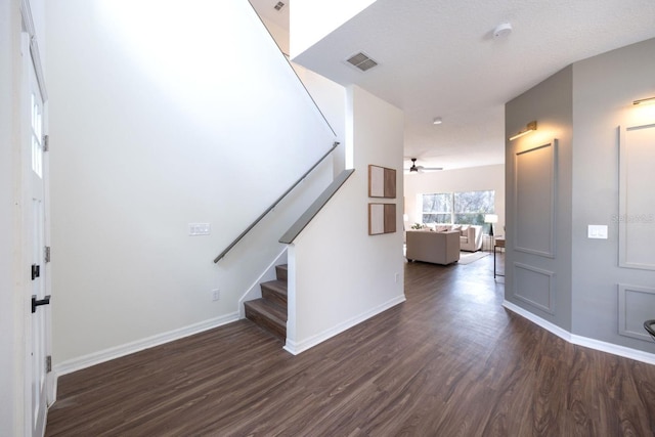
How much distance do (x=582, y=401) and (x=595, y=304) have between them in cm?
113

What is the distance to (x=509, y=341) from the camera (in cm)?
262

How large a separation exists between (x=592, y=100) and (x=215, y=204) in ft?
12.8

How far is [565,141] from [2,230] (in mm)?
3981

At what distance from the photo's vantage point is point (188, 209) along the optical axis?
9.07 ft

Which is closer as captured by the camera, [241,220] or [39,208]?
[39,208]

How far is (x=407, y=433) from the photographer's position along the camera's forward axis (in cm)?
155

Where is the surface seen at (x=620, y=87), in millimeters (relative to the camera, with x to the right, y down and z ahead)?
(2616, -1169, 2328)

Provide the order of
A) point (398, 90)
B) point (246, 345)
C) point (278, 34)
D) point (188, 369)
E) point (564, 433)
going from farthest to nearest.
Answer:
1. point (278, 34)
2. point (398, 90)
3. point (246, 345)
4. point (188, 369)
5. point (564, 433)

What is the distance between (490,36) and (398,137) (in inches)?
64.1

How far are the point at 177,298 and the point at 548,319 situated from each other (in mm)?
4006

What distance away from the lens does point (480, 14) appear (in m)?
1.88

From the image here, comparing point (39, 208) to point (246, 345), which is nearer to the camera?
point (39, 208)

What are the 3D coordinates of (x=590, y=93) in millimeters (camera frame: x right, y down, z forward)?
(2472, -1176, 2457)

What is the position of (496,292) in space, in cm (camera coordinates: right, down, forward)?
(271, 118, 418)

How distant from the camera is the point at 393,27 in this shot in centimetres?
201

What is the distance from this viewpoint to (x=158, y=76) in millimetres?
2580

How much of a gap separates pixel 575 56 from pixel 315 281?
3230mm

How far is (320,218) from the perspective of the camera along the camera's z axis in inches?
105

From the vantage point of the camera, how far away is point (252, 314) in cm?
307

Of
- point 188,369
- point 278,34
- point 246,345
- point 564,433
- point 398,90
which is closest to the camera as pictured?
point 564,433

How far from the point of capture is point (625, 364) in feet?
7.22

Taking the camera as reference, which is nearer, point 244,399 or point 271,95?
point 244,399
